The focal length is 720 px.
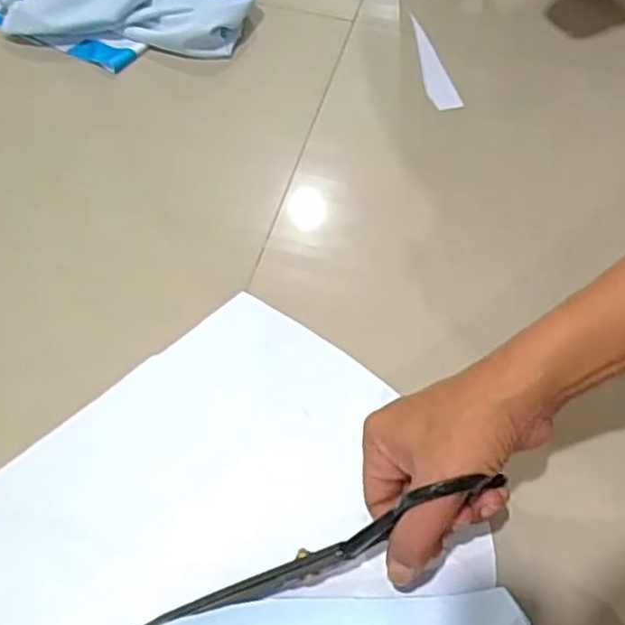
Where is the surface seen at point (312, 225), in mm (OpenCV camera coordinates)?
(0, -71, 582)

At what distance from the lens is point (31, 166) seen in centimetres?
59.1

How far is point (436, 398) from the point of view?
1.332 ft

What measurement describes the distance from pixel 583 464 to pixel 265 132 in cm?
40.5

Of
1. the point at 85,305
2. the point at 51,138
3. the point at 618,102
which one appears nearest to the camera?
the point at 85,305

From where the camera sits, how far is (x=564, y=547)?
445mm

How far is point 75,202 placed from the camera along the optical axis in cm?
58.2

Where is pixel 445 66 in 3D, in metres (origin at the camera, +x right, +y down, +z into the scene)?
(0.131, -0.241, 0.691)

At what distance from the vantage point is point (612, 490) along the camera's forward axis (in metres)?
0.46

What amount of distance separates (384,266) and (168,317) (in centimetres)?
17.3

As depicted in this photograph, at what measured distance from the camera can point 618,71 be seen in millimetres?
700

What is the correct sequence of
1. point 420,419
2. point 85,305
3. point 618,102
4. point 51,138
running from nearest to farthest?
point 420,419 < point 85,305 < point 51,138 < point 618,102

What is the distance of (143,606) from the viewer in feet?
1.38

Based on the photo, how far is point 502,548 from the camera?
0.44 metres

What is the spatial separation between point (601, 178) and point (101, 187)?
43.7 cm

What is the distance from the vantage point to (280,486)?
18.46 inches

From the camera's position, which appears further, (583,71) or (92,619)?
(583,71)

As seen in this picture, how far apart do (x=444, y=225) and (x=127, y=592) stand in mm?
365

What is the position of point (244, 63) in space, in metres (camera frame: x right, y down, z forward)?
(-0.065, -0.240, 0.690)

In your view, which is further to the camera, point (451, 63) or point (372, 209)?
point (451, 63)

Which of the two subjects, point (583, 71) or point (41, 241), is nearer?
point (41, 241)

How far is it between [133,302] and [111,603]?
0.731 feet

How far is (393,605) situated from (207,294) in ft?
0.92
